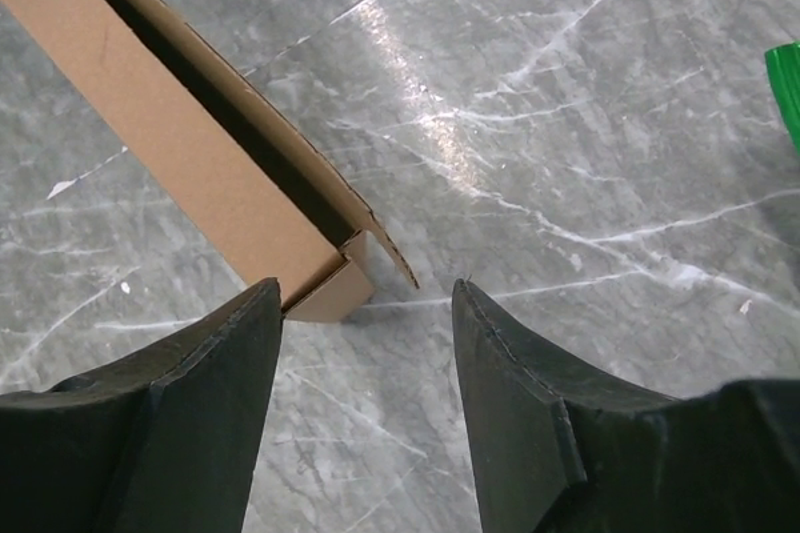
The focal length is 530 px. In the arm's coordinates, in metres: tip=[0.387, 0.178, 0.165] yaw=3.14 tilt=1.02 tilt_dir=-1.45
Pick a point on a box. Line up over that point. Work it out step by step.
Box: pixel (268, 200)
Spot straight below the gripper: (428, 295)
Gap right in the picture ≈ -0.038 m
Gap up in the picture ≈ 0.031 m
Picture right, in the arm's axes = (cos(yaw), sin(yaw)) = (cos(3.14), sin(3.14)) = (-1.000, 0.002)
Picture up, in the arm's axes = (-sin(yaw), cos(yaw)) = (-0.002, -1.000)
Move = gap right · picture right + gap up · picture up = -0.038 · (-1.000, 0.002) + 0.031 · (-0.002, -1.000) = (0.038, -0.031) m
New position = tip + move = (0.387, 0.178) + (0.038, -0.031) = (0.425, 0.147) m
Length of the move = √(0.038² + (-0.031)²) = 0.049 m
Lined up before moving (within 0.02 m)? 0.049 ≥ 0.02, so no
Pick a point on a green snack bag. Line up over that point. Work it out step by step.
Green snack bag: pixel (780, 76)
Spot straight below the gripper: (428, 295)
Gap right in the picture ≈ 0.151 m
Gap up in the picture ≈ 0.086 m
Picture right, in the arm's axes = (cos(yaw), sin(yaw)) = (cos(3.14), sin(3.14)) = (-1.000, 0.002)
Picture up, in the arm's axes = (-sin(yaw), cos(yaw)) = (-0.002, -1.000)
Move = gap right · picture right + gap up · picture up = 0.151 · (-1.000, 0.002) + 0.086 · (-0.002, -1.000) = (-0.151, -0.086) m
New position = tip + move = (0.387, 0.178) + (-0.151, -0.086) = (0.236, 0.092) m
Length of the move = √((-0.151)² + (-0.086)²) = 0.174 m
Lined up before moving (within 0.02 m)? 0.174 ≥ 0.02, so no
